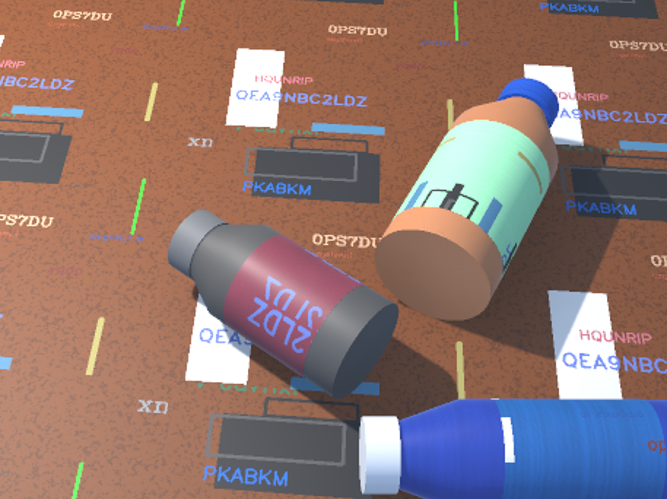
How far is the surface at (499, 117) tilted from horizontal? Around 8°
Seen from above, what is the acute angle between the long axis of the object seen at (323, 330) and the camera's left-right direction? Around 37°
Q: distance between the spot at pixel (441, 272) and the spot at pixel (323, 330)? Around 66 mm
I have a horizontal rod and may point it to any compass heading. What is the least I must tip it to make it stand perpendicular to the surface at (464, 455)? Around 56°
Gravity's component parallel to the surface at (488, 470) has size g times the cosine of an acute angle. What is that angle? Around 47°
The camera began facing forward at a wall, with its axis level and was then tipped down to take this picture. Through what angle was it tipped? Around 49°
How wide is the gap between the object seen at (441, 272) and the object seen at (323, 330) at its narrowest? Around 19 mm
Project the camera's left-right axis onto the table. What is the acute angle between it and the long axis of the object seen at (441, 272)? Around 64°
